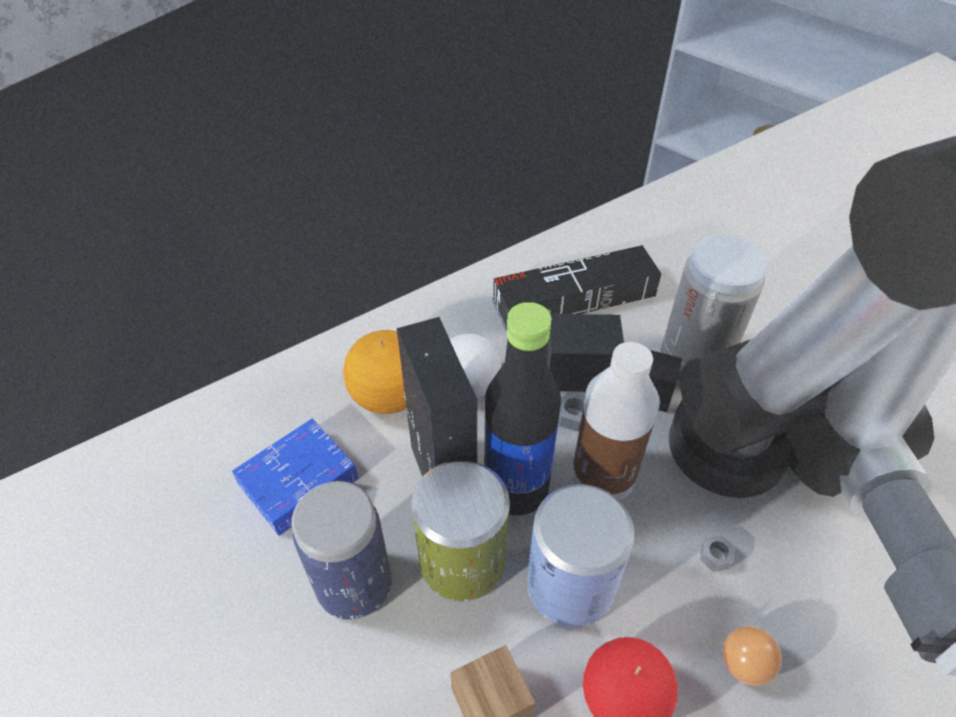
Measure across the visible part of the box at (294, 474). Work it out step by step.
True span ≈ 8.7 cm
Edge pixels: (254, 504), (336, 445)
Span in pixels = √((336 - 254)² + (504 - 445)²) = 101 px
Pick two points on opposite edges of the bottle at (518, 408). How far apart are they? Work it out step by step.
True span ≈ 5.7 cm
Edge pixels: (485, 408), (559, 410)
Span in pixels = √((559 - 485)² + (410 - 408)²) = 74 px
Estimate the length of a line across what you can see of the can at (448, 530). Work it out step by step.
True span ≈ 6.8 cm
Edge pixels: (415, 530), (507, 530)
Span in pixels = 507 - 415 = 92 px
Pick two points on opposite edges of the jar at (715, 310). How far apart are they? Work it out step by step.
True span ≈ 6.9 cm
Edge pixels: (675, 298), (749, 320)
Span in pixels = √((749 - 675)² + (320 - 298)²) = 77 px
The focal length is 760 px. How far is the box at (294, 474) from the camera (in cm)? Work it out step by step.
Distance = focal length × true span / span in pixels = 760 × 8.7 / 101 = 65.5 cm
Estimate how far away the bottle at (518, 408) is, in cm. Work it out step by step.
Distance = focal length × true span / span in pixels = 760 × 5.7 / 74 = 58.5 cm
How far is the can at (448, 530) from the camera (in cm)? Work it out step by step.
Distance = focal length × true span / span in pixels = 760 × 6.8 / 92 = 56.2 cm
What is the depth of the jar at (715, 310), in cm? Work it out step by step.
Distance = focal length × true span / span in pixels = 760 × 6.9 / 77 = 68.1 cm
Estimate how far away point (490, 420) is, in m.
0.596
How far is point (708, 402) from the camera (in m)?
0.646
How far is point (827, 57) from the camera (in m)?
1.539
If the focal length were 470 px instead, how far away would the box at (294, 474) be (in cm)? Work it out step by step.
Distance = focal length × true span / span in pixels = 470 × 8.7 / 101 = 40.5 cm
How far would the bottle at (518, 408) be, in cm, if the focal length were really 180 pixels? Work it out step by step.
Distance = focal length × true span / span in pixels = 180 × 5.7 / 74 = 13.9 cm
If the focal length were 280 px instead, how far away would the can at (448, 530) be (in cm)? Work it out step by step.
Distance = focal length × true span / span in pixels = 280 × 6.8 / 92 = 20.7 cm
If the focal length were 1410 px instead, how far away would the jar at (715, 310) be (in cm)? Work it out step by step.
Distance = focal length × true span / span in pixels = 1410 × 6.9 / 77 = 126.4 cm
